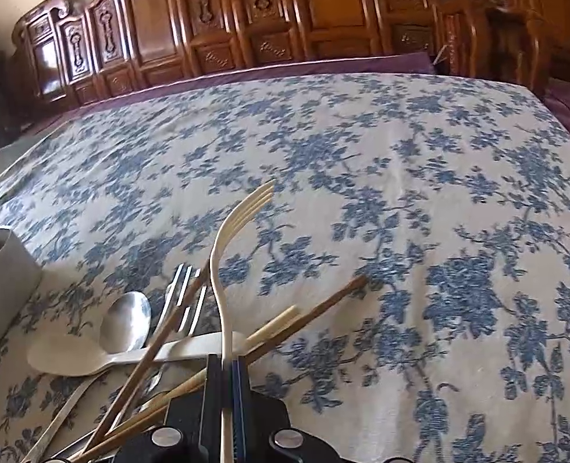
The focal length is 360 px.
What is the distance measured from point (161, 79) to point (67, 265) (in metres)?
1.261

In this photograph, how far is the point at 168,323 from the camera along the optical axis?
0.636ft

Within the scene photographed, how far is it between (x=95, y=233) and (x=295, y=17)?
108.1cm

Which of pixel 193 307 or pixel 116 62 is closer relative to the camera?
pixel 193 307

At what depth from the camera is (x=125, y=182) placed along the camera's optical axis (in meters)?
0.376

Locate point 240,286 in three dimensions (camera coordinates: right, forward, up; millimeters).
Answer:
(-28, 226, -35)

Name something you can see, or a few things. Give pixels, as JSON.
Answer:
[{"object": "cream plastic fork", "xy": [216, 263]}]

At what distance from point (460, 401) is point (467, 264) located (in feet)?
0.308

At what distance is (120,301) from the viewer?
227 millimetres

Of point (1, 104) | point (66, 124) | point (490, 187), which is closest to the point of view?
point (490, 187)

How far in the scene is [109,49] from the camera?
1297 millimetres

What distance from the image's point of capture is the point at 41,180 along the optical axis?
1.540ft

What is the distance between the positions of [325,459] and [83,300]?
23.8cm

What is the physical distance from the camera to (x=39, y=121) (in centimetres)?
154.2

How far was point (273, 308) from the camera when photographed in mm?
209

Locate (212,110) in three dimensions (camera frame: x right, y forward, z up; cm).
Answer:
(-10.3, 51.4, 18.5)

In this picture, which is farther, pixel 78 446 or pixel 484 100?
pixel 484 100

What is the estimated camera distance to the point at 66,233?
321 mm
